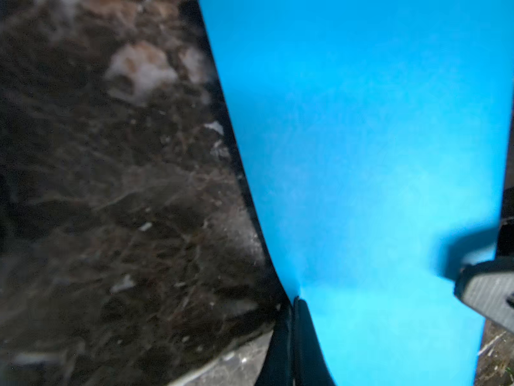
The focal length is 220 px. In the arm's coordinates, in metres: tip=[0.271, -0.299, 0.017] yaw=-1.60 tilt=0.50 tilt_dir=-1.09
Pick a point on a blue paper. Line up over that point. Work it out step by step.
Blue paper: pixel (369, 90)
Where the gripper would land: (288, 307)
Offset right in the image ≈ 0.018 m
Offset up in the image ≈ 0.083 m
Image right, in the arm's axes = (cos(yaw), sin(yaw)) = (cos(-1.60), sin(-1.60)) = (-0.029, -1.000)
Image up, in the arm's axes = (-sin(yaw), cos(yaw)) = (1.000, -0.029)
Move = offset right × image right + offset up × image up = 0.018 × (-0.029, -1.000) + 0.083 × (1.000, -0.029) = (0.082, -0.020) m
Target = tip + move = (0.271, -0.299) + (0.082, -0.020) = (0.353, -0.319) m
Length of the move = √(0.082² + (-0.020)²) = 0.084 m
Already lined up (within 0.02 m)? 0.084 ≥ 0.02, so no
